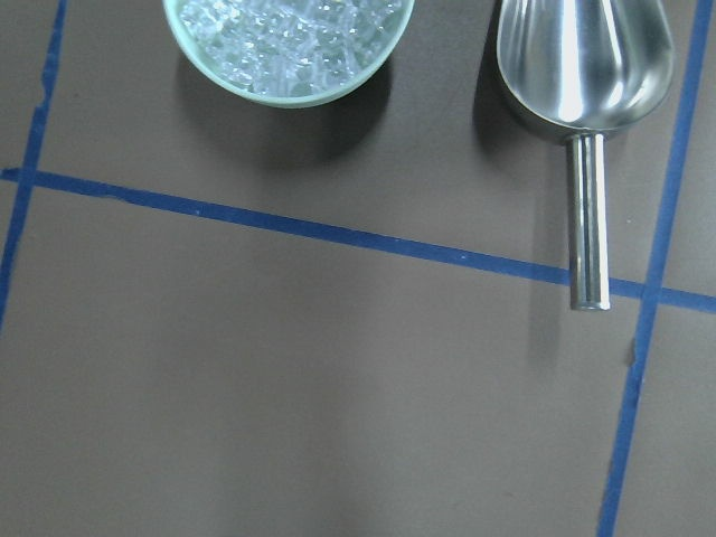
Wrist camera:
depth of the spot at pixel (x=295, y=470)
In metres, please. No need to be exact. 0.32 metres
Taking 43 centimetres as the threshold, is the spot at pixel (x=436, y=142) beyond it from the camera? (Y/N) N
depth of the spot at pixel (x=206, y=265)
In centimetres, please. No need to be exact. 33 centimetres
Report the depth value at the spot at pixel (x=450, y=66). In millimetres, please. 325 millimetres
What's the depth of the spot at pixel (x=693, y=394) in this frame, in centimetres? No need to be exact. 32 centimetres
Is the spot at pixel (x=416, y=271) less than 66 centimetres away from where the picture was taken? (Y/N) Y
